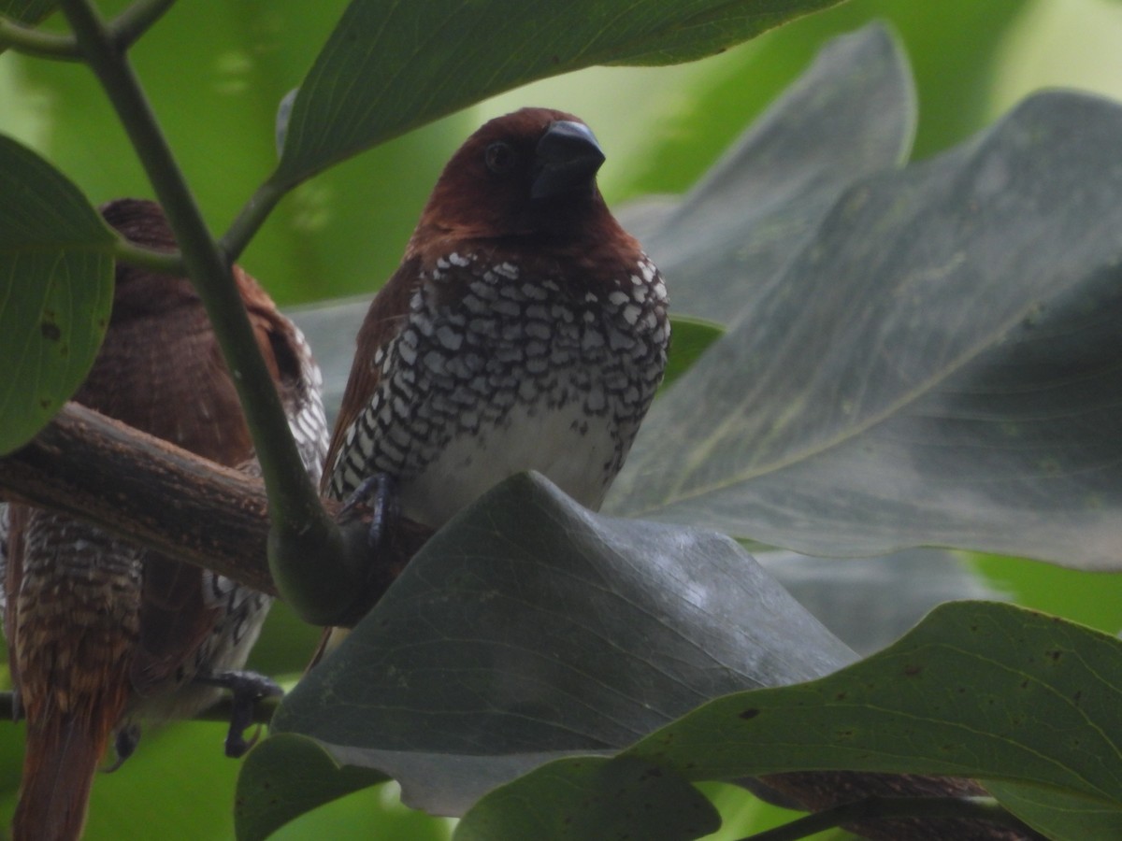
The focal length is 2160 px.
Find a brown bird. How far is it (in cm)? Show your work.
Position in the image: (506, 330)
Opposite edges: (425, 521), (590, 131)
Size in pixels = sqrt((590 - 425)**2 + (521 - 131)**2) = 423 px
True size ~ 6.6 cm
Depth = focal length * true size / size in pixels = 2160 * 6.6 / 423 = 33.7 cm
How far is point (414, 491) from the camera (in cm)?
33.6
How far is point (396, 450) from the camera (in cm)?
33.2
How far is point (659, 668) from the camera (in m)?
0.24
